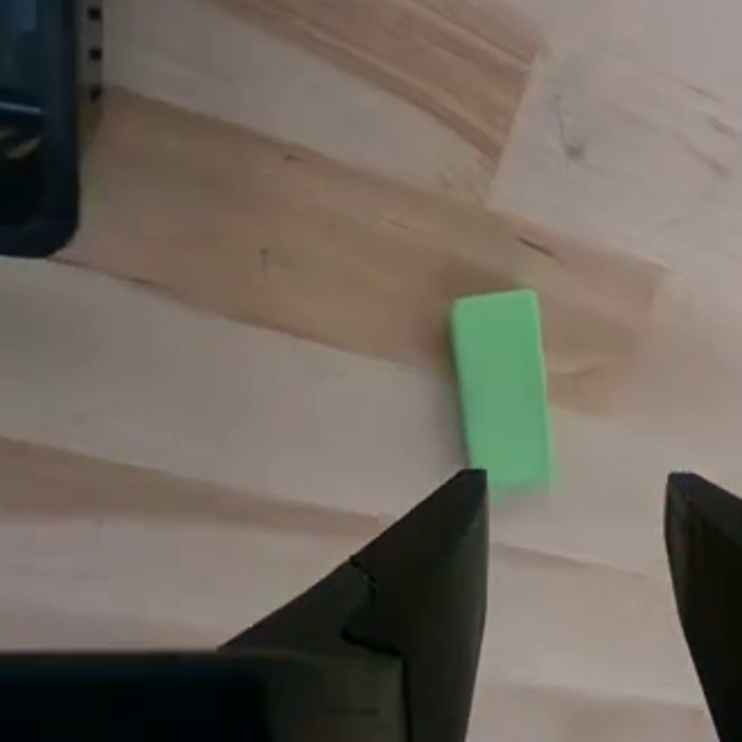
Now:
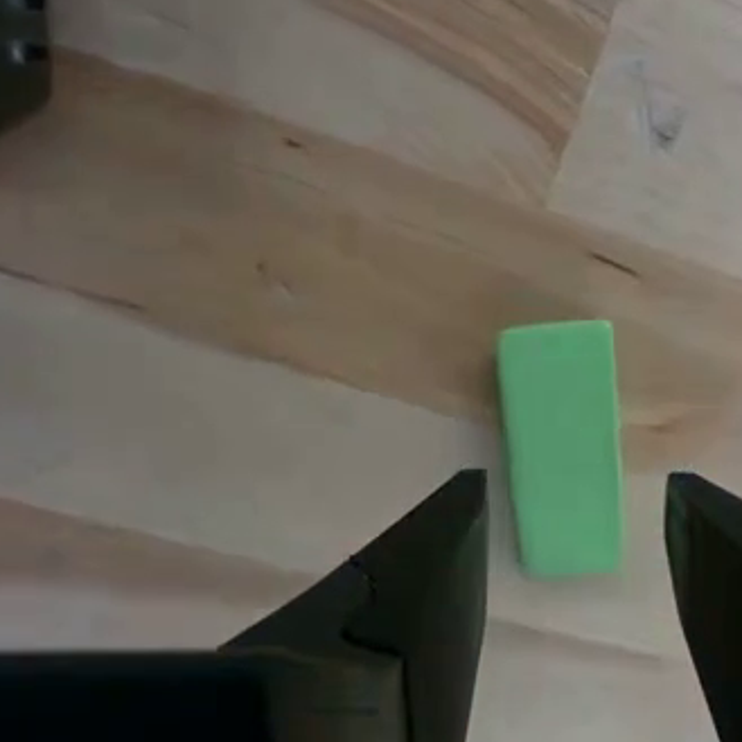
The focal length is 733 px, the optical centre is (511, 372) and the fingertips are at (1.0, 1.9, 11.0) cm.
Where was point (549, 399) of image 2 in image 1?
[491, 353]
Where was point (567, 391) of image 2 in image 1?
[504, 346]
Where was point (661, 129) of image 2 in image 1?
[572, 146]
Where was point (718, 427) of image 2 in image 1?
[623, 374]
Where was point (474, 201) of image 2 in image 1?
[430, 201]
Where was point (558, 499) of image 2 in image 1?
[499, 431]
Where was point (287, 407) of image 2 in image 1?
[282, 364]
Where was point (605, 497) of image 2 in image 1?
[536, 428]
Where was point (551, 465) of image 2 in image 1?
[493, 404]
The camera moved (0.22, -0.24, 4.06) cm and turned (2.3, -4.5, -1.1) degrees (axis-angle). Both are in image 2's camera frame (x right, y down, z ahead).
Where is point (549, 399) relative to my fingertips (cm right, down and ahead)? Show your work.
Same point in image 1: (491, 353)
Lens distortion: small, but the shift is too small to rely on once the turn is undone
Estimated depth ≈ 13.3 cm
Right of the camera = (x - centre x) × depth / focal length = (549 - 511) × 13.3 / 733 = 0.7 cm
Down from the camera = (y - centre y) × depth / focal length = (399 - 372) × 13.3 / 733 = 0.5 cm
Offset = (right, down, depth) - fingertips = (0.7, 0.5, 13.3) - (1.0, 1.9, 11.0) = (-0.3, -1.4, 2.3) cm
Between the fingers? no
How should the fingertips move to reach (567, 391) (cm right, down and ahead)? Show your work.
Same point in image 1: (504, 346)
Lens distortion: small
Without the rotation = (504, 346) rotated by (-2.3, 4.5, 1.1) degrees = (562, 376)
Parallax in y = 376 - 391 = -15 px
Pixels from centre = 376 - 372 = 4 px
Depth = (focal length × move down - pixels from centre × move ahead) / parallax = (733 × (-0.24) - 4 × 4.06) / (-15) = (-175.92 - 16.24) / (-15) = -192.16 / (-15) = 12.8 cm
Right of the camera = (x - centre x) × depth / focal length = (567 - 511) × 12.8 / 733 = 1.0 cm
Down from the camera = (y - centre y) × depth / focal length = (391 - 372) × 12.8 / 733 = 0.3 cm
Offset = (right, down, depth) - fingertips = (1.0, 0.3, 12.8) - (1.0, 1.9, 11.0) = (0.0, -1.6, 1.8) cm
Between the fingers? no
